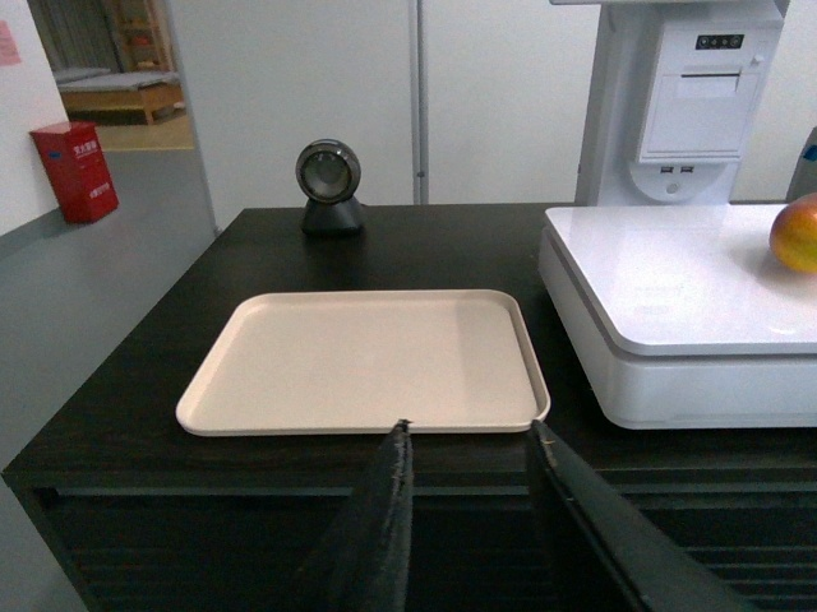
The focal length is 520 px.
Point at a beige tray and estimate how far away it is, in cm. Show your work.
Location: (355, 362)
Edges: (202, 365), (536, 360)
Apparent size = √((536 - 202)² + (365 - 360)²) = 334 px
True size ≈ 30.2 cm
Depth = focal length × true size / apparent size = 520 × 30.2 / 334 = 47.0 cm
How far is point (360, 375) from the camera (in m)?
0.465
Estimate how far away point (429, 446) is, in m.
0.390
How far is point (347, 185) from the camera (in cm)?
73.3
